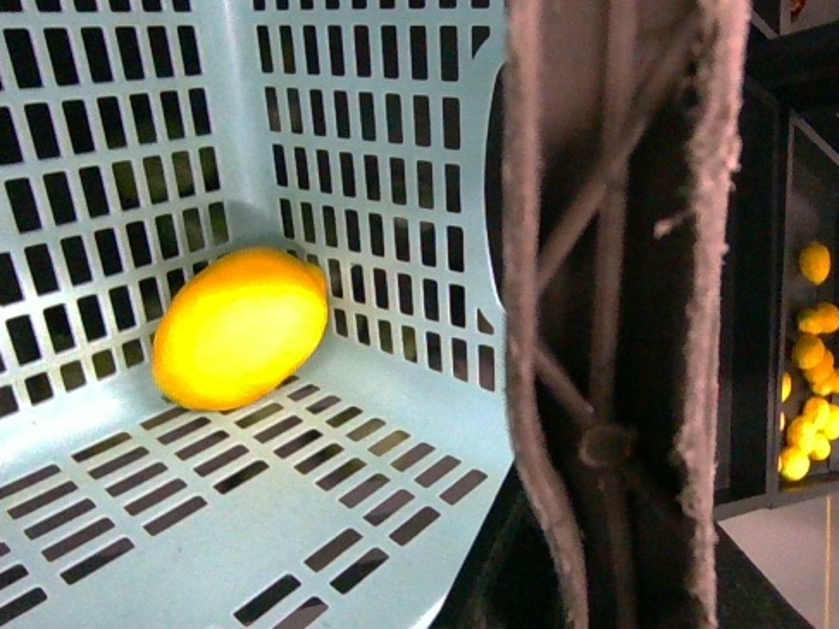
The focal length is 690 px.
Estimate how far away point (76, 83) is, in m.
0.13
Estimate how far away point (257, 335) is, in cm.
15.1
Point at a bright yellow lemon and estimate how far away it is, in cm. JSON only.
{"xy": [238, 326], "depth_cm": 14.8}
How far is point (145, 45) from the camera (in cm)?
14.3
